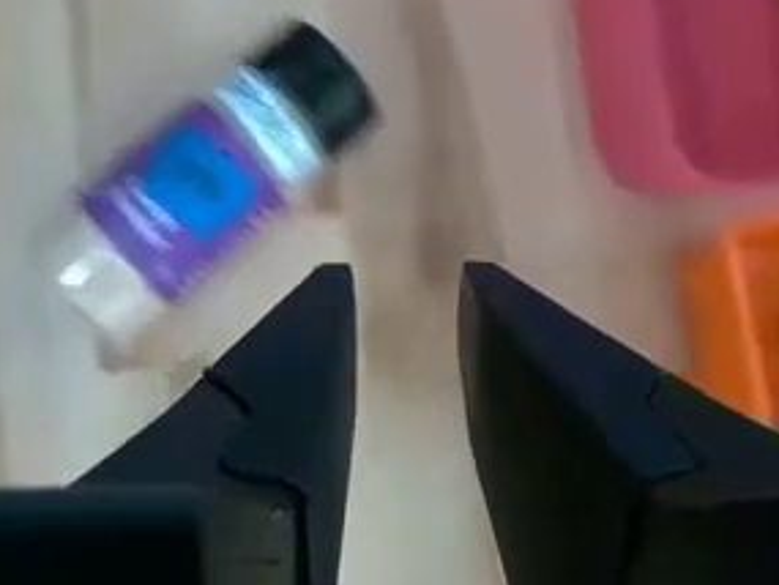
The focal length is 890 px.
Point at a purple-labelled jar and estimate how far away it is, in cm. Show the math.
Position in the image: (200, 184)
Opposite edges: (74, 306), (340, 54)
Span in the image = √((340 - 74)² + (306 - 54)²) = 366 px
Physical span ≈ 11.0 cm
Distance from the camera = focal length · physical span / span in the image = 890 · 11.0 / 366 = 26.7 cm
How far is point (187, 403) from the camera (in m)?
0.070
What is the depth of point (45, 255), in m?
0.299
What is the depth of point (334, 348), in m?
0.082
